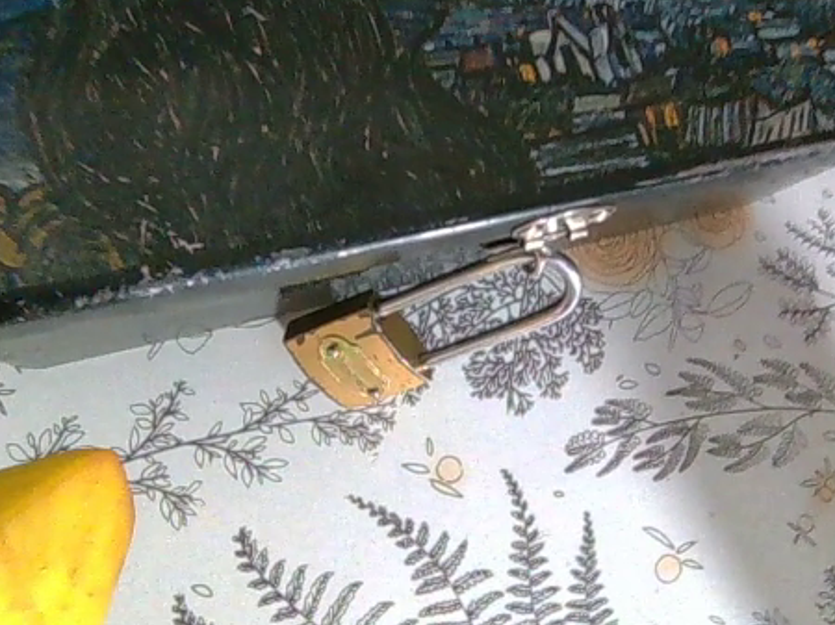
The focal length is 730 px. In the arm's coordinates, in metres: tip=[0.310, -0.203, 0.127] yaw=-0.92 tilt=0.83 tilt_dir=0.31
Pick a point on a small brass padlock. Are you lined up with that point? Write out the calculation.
Small brass padlock: pixel (362, 353)
Where the gripper would land if lowered vertically: (349, 465)
Offset right in the image ≈ -0.002 m
Offset up in the image ≈ 0.027 m
Image right, in the arm's axes = (cos(yaw), sin(yaw)) = (cos(-0.92), sin(-0.92)) = (0.606, -0.796)
Image up, in the arm's axes = (-sin(yaw), cos(yaw)) = (0.796, 0.606)
Move = offset right × image right + offset up × image up = -0.002 × (0.606, -0.796) + 0.027 × (0.796, 0.606) = (0.020, 0.018) m
Target = tip + move = (0.310, -0.203) + (0.020, 0.018) = (0.330, -0.185) m
Length of the move = √(0.020² + 0.018²) = 0.027 m
Lined up (within 0.02 m)? 0.027 ≥ 0.02, so no
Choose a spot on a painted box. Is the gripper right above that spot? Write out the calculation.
Painted box: pixel (238, 32)
Where the gripper would land if lowered vertically: (349, 465)
Offset right in the image ≈ -0.036 m
Offset up in the image ≈ 0.074 m
Image right, in the arm's axes = (cos(yaw), sin(yaw)) = (cos(-0.92), sin(-0.92)) = (0.606, -0.796)
Image up, in the arm's axes = (-sin(yaw), cos(yaw)) = (0.796, 0.606)
Move = offset right × image right + offset up × image up = -0.036 × (0.606, -0.796) + 0.074 × (0.796, 0.606) = (0.037, 0.073) m
Target = tip + move = (0.310, -0.203) + (0.037, 0.073) = (0.347, -0.130) m
Length of the move = √(0.037² + 0.073²) = 0.082 m
Lined up (within 0.02 m)? 0.082 ≥ 0.02, so no
